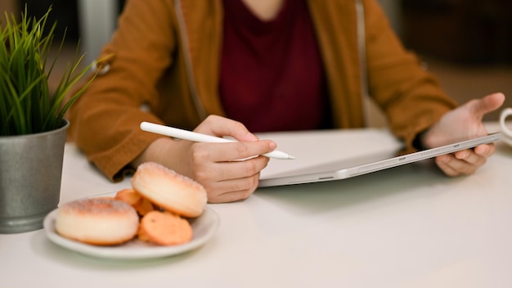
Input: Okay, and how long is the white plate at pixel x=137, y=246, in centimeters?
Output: I'd say 14.4 centimeters.
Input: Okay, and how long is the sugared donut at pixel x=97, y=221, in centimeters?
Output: I'd say 7.3 centimeters.
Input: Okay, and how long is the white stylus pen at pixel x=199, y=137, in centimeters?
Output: I'd say 16.0 centimeters.
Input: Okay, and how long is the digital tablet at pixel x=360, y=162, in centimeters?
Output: I'd say 25.8 centimeters.
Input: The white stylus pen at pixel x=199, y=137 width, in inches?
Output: It's about 0.3 inches across.
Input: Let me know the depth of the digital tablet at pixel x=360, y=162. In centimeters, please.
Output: The depth is 100.5 centimeters.
